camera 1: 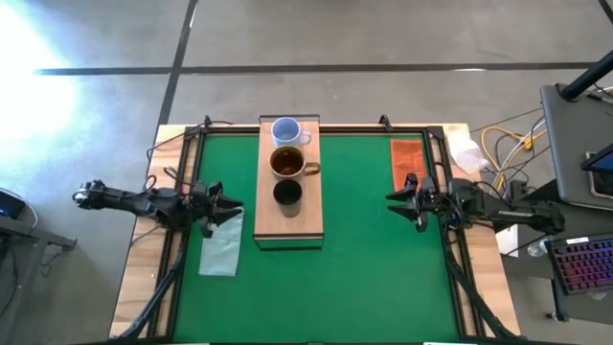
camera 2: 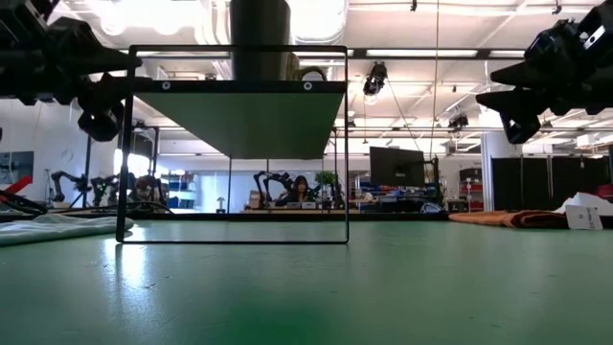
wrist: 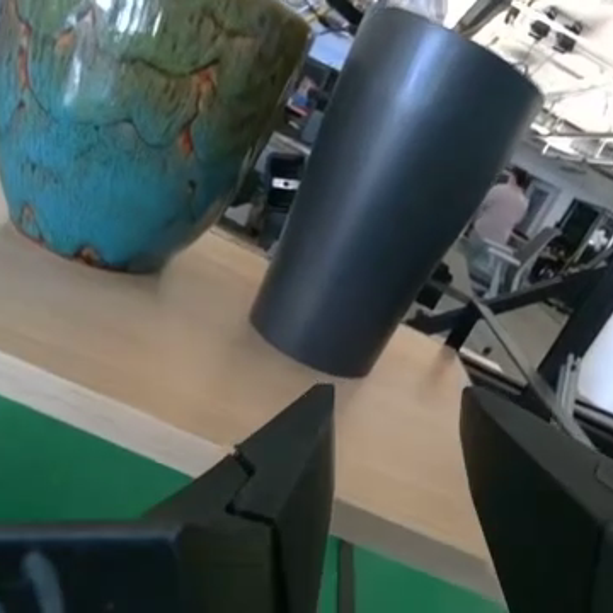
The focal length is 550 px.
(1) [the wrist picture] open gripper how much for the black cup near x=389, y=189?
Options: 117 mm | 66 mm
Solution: 66 mm
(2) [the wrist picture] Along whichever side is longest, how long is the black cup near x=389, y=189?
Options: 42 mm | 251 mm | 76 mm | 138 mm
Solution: 138 mm
